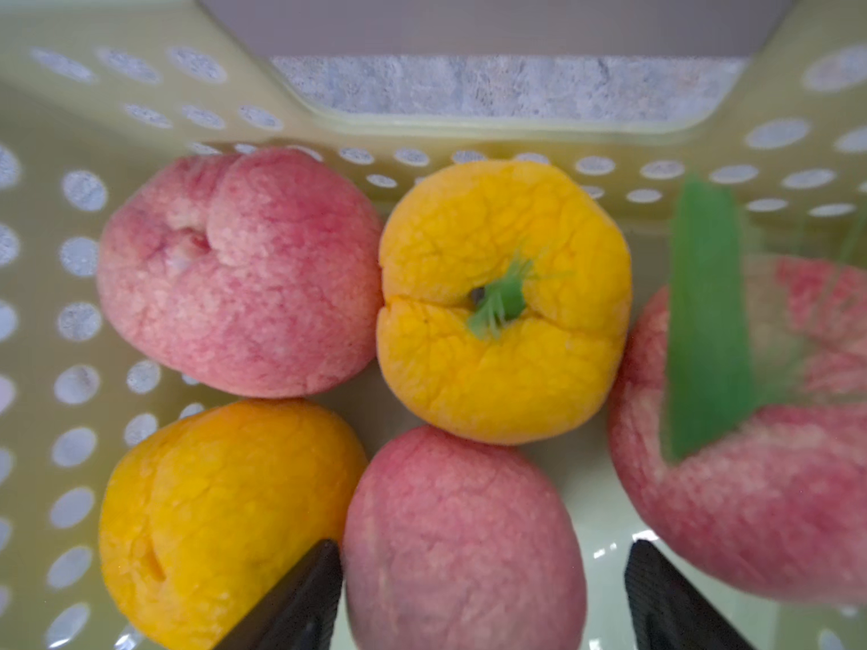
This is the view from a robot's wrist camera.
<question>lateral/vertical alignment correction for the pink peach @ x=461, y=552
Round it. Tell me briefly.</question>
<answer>Needs 0.01 meters left and 0.02 meters up to point at the pink peach @ x=461, y=552.</answer>
